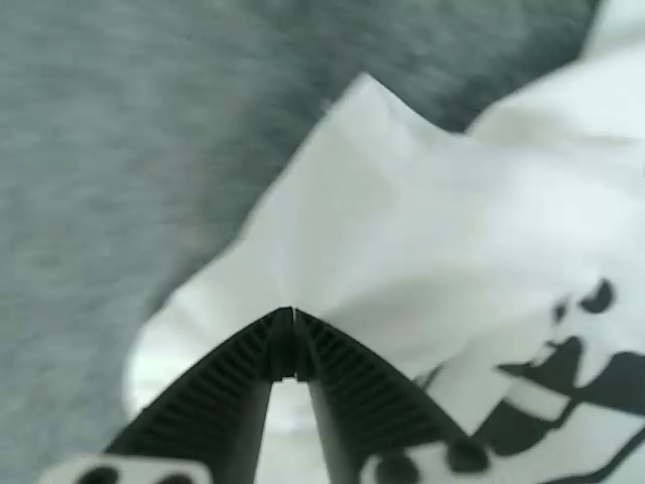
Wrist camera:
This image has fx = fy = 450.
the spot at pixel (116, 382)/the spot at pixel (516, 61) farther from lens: The spot at pixel (116, 382).
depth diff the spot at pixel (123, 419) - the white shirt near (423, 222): 2.1 inches.
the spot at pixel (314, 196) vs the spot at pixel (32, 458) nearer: The spot at pixel (314, 196).
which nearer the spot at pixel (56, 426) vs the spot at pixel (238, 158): The spot at pixel (238, 158).
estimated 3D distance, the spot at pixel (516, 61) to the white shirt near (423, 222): 2.3 inches.
